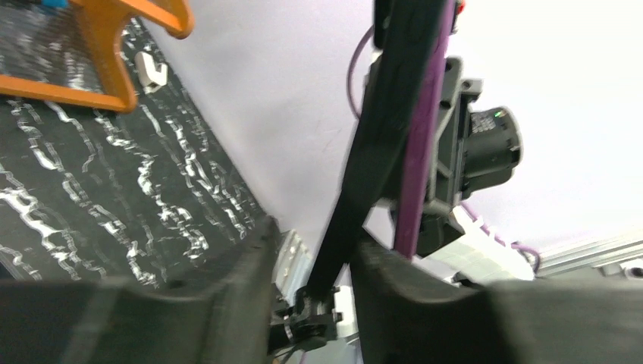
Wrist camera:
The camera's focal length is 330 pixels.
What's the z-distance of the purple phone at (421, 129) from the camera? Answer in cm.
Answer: 9.5 cm.
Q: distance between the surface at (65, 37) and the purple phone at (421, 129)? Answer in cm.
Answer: 54.2 cm.
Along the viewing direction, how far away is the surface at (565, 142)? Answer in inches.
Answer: 24.1 in.
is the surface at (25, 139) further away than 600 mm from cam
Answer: No.
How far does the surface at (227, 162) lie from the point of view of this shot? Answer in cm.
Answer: 68.7 cm.
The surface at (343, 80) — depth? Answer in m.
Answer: 0.640 m.
